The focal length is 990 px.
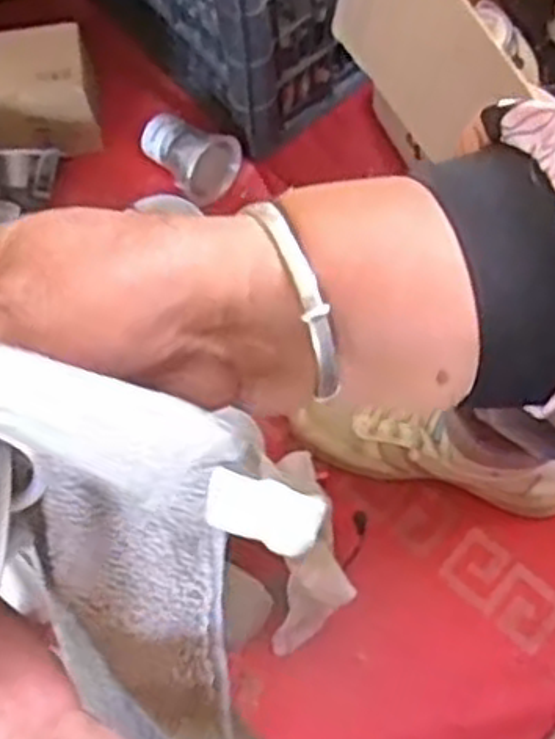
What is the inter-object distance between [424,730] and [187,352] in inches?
22.97

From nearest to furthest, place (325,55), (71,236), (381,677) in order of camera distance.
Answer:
(71,236), (381,677), (325,55)

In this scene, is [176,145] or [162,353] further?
[176,145]

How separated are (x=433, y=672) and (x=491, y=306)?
1.819 ft

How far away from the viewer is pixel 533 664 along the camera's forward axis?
0.78 m

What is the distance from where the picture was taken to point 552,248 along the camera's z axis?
0.29 meters

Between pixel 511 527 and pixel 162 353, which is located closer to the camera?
pixel 162 353

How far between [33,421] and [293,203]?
0.11m

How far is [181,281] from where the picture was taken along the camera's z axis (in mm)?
268

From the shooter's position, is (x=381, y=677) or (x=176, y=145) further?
(x=176, y=145)

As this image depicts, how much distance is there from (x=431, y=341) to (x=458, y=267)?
0.90 inches

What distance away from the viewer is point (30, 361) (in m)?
0.25

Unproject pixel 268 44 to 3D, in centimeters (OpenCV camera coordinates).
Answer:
(-0.7, -26.6, 81.8)

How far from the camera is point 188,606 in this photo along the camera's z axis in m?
0.28

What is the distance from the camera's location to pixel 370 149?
971mm

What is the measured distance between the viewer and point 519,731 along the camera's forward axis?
765mm

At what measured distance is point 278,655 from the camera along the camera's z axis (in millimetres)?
775

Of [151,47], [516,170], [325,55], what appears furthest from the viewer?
[151,47]

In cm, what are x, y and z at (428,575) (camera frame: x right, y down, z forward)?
(12.4, 16.8, 79.9)

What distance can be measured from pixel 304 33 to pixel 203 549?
2.313 feet

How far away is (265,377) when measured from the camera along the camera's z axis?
293 mm

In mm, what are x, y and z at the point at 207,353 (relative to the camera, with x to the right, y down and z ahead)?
(-20, -4, 283)

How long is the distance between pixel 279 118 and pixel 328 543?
44.8 cm
